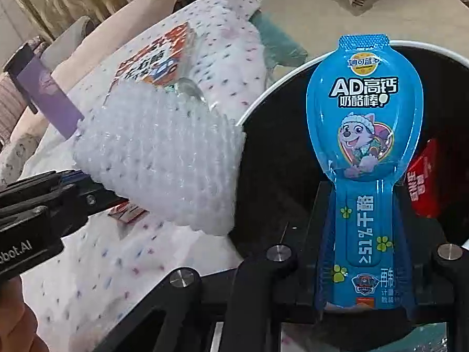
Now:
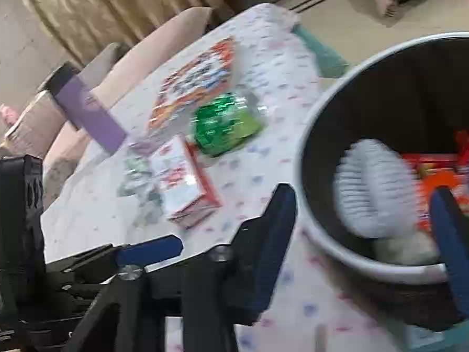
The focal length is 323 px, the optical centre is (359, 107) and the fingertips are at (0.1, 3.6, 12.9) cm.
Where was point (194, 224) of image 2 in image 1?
[132, 221]
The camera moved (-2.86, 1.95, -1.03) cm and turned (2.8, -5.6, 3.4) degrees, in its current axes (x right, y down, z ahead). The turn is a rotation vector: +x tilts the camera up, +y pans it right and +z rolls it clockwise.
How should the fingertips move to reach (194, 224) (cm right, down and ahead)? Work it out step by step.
Match in image 1: (132, 221)
Lens distortion: too large to triangulate
Depth ~ 26.6 cm
Right of the camera ~ -15.8 cm
Down from the camera ~ 11.2 cm
From the fingertips = (right, down, depth) - fingertips = (-15.8, 11.2, 26.6) - (0.1, 3.6, 12.9) = (-15.9, 7.6, 13.7) cm
If I closed now, would that point be between the fingertips? no
